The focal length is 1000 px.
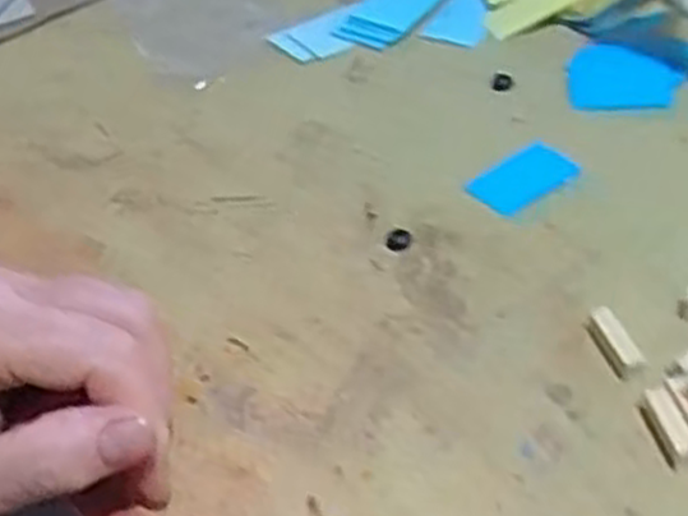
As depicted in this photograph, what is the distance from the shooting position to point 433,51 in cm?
48.6

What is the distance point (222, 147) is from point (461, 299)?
13.9 centimetres

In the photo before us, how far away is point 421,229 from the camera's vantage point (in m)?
0.390

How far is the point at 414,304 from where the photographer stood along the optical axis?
1.174 feet

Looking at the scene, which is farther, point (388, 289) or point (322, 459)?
point (388, 289)

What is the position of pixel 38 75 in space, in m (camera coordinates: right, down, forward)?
(-0.152, -0.090, 0.500)

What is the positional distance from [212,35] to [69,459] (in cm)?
30.6

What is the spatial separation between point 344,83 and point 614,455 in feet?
0.770

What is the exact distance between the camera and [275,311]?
1.175 feet

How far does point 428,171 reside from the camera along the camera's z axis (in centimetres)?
41.9

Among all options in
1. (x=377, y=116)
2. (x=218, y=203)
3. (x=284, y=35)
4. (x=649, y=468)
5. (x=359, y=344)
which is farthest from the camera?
(x=284, y=35)

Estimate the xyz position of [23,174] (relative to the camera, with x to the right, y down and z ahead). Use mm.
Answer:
(-137, -36, 430)

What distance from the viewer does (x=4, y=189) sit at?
1.396 ft

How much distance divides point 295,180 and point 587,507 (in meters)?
0.186

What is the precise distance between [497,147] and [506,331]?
112 mm

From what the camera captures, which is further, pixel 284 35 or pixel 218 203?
pixel 284 35

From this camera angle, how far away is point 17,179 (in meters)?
0.428

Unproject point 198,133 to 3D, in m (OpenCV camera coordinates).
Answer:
(-0.065, -0.056, 0.447)

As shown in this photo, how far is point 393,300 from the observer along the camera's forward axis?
36.0 centimetres

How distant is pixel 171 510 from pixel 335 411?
6.0cm

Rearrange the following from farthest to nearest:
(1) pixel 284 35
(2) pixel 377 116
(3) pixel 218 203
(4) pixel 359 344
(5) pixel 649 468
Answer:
(1) pixel 284 35
(2) pixel 377 116
(3) pixel 218 203
(4) pixel 359 344
(5) pixel 649 468

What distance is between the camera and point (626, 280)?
35.8cm

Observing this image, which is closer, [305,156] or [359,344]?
[359,344]
